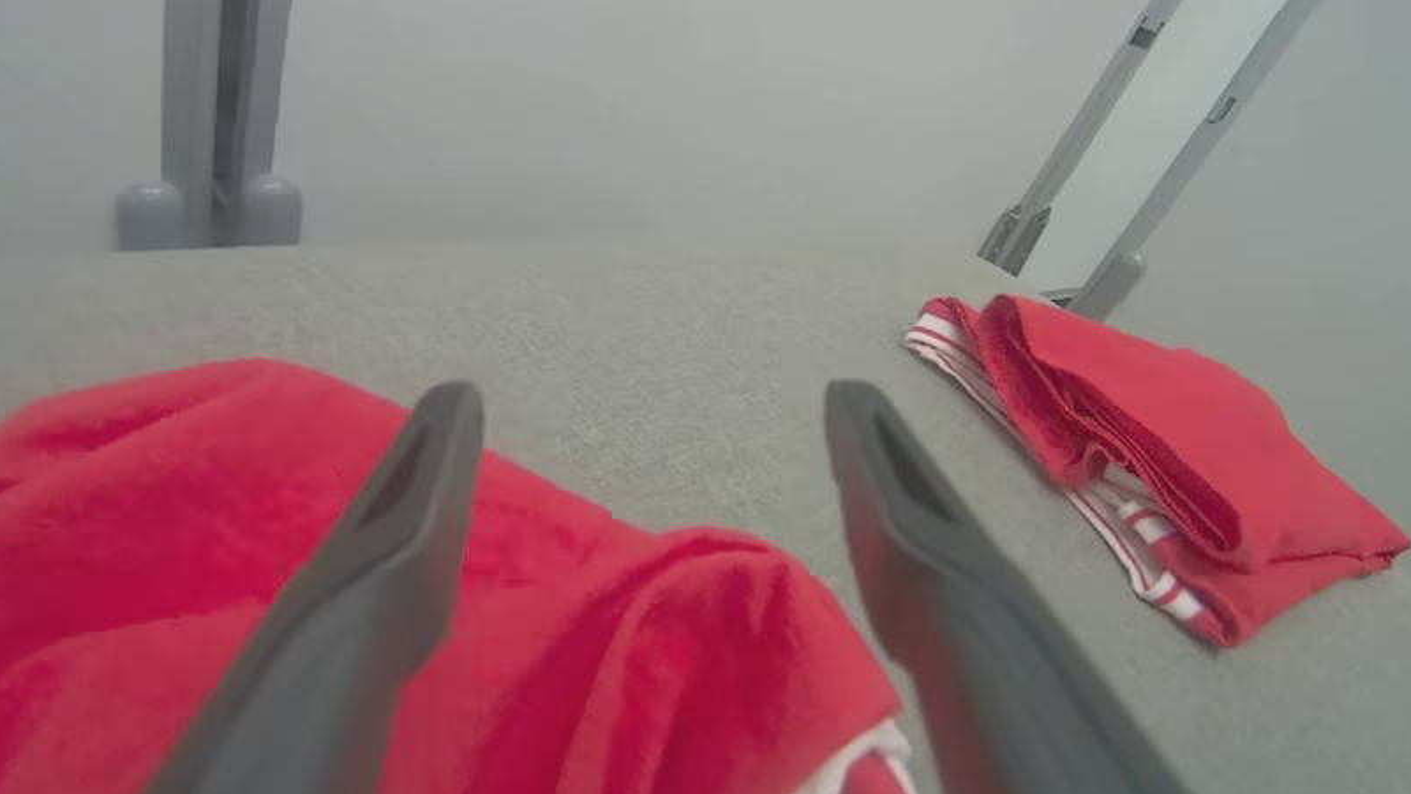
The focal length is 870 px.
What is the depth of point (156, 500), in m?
0.135
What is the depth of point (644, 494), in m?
0.267
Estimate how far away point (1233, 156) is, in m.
0.916
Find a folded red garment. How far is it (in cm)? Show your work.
Pixel: (1180, 433)
Opposite edges: (1006, 295), (1305, 599)
Span in the image = √((1305 − 1006)² + (599 − 295)²) = 426 px
True span ≈ 16.7 cm
Depth = focal length × true span ÷ span in the image = 870 × 16.7 ÷ 426 = 34.1 cm
